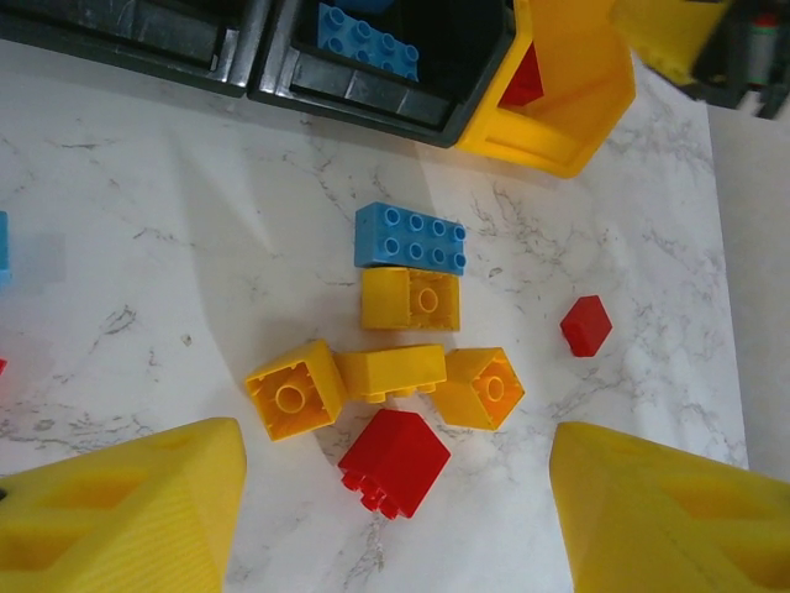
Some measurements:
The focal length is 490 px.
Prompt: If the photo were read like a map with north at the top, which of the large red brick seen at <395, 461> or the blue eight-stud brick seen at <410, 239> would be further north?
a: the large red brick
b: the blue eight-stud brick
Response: b

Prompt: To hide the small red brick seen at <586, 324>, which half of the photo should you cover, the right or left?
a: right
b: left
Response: a

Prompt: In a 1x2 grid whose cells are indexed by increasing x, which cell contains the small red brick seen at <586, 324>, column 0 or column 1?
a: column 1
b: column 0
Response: a

